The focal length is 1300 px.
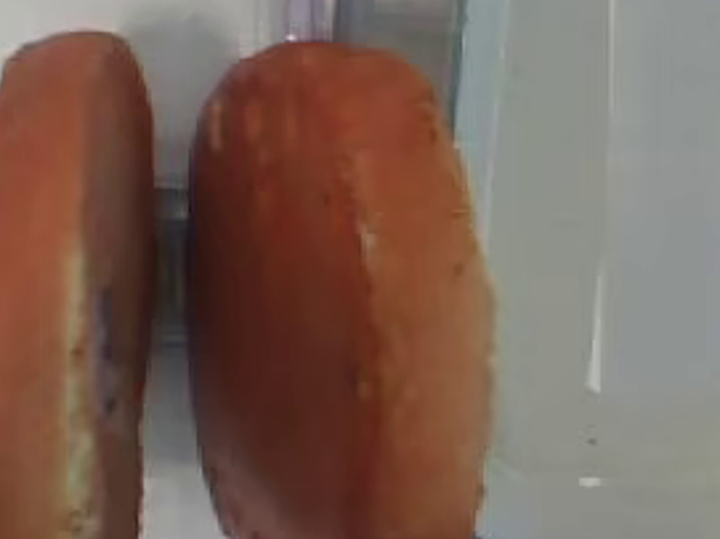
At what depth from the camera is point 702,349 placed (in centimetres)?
26.9

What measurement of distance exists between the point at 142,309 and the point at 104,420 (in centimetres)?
5.0

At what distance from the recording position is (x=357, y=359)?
171 millimetres

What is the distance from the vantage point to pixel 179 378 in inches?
10.31

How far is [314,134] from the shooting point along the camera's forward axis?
180 millimetres

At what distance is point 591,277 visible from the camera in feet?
0.868

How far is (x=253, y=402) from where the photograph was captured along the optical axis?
0.211m

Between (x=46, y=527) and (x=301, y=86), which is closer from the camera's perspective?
(x=46, y=527)

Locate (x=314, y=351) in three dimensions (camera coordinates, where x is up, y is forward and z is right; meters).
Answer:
(-0.012, 0.183, -0.006)

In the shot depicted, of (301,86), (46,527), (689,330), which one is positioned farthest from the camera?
(689,330)

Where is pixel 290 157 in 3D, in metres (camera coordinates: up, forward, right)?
(0.016, 0.187, -0.010)

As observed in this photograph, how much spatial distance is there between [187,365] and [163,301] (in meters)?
0.015

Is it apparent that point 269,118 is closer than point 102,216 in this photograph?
No

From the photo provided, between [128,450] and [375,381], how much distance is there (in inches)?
2.03

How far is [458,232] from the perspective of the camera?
17.1cm

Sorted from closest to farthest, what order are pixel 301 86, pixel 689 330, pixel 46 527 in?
1. pixel 46 527
2. pixel 301 86
3. pixel 689 330

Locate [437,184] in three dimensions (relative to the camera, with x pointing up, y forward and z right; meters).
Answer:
(0.011, 0.173, 0.010)

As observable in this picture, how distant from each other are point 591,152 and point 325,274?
3.84 inches

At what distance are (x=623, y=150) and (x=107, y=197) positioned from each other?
0.118 meters

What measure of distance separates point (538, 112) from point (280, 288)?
0.084 meters

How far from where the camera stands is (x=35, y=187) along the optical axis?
16.3 centimetres

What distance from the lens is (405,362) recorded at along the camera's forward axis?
16.8 cm

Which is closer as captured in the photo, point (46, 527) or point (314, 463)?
point (46, 527)
